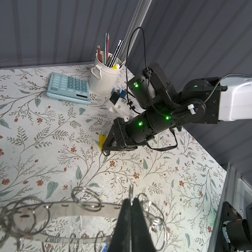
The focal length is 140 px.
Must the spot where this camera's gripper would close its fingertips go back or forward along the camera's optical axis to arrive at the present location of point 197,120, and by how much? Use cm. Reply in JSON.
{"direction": "forward", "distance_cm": 15.5}

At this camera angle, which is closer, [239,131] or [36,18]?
[36,18]

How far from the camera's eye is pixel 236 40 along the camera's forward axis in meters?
0.480

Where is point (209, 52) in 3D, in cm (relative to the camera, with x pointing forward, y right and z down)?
(54.0, 32.7, -26.6)

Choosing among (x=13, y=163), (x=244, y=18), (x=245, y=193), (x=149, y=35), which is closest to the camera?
(x=13, y=163)

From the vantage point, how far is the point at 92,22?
1.765 ft

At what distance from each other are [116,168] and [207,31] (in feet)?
1.871

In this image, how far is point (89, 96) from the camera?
0.466 metres

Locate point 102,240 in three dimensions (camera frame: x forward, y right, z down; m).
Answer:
(0.279, -0.046, 0.211)

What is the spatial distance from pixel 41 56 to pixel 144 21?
472 millimetres

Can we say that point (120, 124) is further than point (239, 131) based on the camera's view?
No

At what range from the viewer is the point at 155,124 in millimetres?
294

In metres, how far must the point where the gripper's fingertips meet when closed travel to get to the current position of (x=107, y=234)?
0.252

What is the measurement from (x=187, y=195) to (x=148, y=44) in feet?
2.071

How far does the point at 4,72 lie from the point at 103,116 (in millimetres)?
300

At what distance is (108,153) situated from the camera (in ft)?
1.313

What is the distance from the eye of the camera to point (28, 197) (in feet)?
0.893

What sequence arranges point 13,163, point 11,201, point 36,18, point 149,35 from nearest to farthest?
point 11,201
point 13,163
point 36,18
point 149,35

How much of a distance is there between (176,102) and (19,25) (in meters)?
0.464

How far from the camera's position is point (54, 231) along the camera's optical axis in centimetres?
25.9

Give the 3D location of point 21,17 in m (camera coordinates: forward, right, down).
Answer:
(0.390, -0.280, -0.273)

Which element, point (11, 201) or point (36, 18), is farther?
point (36, 18)

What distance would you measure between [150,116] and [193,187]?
0.317m

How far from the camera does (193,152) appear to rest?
571 millimetres

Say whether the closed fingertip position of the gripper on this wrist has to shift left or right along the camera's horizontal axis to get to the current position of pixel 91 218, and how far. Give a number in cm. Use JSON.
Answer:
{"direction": "left", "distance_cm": 7.2}

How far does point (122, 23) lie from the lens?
25.18 inches

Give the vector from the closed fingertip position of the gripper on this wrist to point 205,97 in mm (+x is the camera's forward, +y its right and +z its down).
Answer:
(134, 129, -94)
